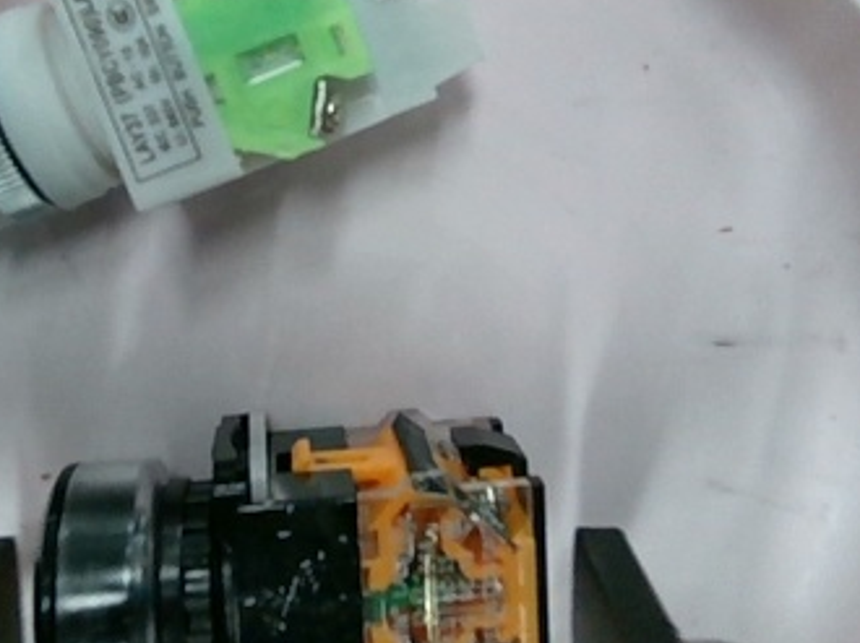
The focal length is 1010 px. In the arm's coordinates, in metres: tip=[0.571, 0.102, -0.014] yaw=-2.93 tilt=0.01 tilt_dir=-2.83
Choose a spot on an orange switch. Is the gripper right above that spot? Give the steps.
Orange switch: at (306, 587)
Spot straight below the gripper: (301, 561)
Gap right in the picture: about 0.003 m
Gap up in the picture: about 0.013 m (as if seen from straight overhead; perspective puts the point's pixel below the landing spot)
Picture right, in the arm's axes = (cos(yaw), sin(yaw)) = (cos(-2.93), sin(-2.93)) = (-0.978, -0.210)
Picture up, in the arm's axes = (-sin(yaw), cos(yaw)) = (0.210, -0.978)
Move = gap right * picture right + gap up * picture up = 0.003 * (-0.978, -0.210) + 0.013 * (0.210, -0.978) = (0.000, -0.013) m
Target = tip + move = (0.571, 0.102) + (0.000, -0.013) = (0.571, 0.089) m
Length of the move = sqrt(0.000^2 + (-0.013)^2) = 0.013 m
Lined up (within 0.02 m)? 0.013 < 0.02, so yes
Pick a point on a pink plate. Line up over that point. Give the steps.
Pink plate: at (697, 196)
Spot straight below the gripper: (301, 561)
Gap right in the picture: about 0.063 m
Gap up in the picture: about 0.059 m
Picture right, in the arm's axes = (cos(yaw), sin(yaw)) = (cos(-2.93), sin(-2.93)) = (-0.978, -0.210)
Picture up, in the arm's axes = (-sin(yaw), cos(yaw)) = (0.210, -0.978)
Move = gap right * picture right + gap up * picture up = 0.063 * (-0.978, -0.210) + 0.059 * (0.210, -0.978) = (-0.049, -0.071) m
Target = tip + move = (0.571, 0.102) + (-0.049, -0.071) = (0.522, 0.031) m
Length of the move = sqrt((-0.049)^2 + (-0.071)^2) = 0.086 m
Already lined up (within 0.02 m)? 0.086 >= 0.02, so no
